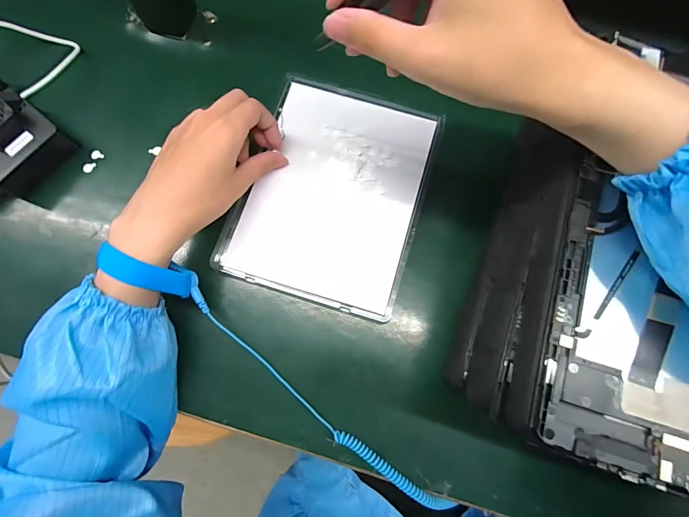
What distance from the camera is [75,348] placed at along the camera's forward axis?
0.743ft

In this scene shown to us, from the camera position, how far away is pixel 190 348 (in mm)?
297

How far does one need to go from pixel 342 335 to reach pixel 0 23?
466mm

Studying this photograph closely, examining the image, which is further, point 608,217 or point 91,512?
point 91,512

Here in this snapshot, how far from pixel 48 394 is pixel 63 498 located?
8.0 cm

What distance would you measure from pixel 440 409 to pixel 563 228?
18.0cm

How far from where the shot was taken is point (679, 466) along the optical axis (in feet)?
0.51

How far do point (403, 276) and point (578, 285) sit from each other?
0.15 meters

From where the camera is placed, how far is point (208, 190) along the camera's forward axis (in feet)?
0.85

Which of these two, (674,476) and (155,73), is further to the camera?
(155,73)

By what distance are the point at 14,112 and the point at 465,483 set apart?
1.655 feet

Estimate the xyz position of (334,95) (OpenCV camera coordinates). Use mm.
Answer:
(-10, -164, 344)

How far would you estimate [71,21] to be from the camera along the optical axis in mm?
371

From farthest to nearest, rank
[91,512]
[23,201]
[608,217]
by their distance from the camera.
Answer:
[23,201], [91,512], [608,217]

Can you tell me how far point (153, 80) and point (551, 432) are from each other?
438 millimetres

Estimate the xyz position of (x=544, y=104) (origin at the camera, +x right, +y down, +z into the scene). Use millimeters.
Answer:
(95, -74, 163)

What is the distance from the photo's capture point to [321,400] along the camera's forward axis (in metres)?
0.28

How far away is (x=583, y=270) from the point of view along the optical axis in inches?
6.98

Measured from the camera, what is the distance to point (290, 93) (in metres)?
0.35

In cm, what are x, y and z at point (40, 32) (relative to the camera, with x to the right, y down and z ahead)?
(-32.3, -24.0, 36.3)

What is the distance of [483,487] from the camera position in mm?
275

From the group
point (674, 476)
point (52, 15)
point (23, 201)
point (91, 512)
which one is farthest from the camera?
point (52, 15)

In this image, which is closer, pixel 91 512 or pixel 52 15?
pixel 91 512
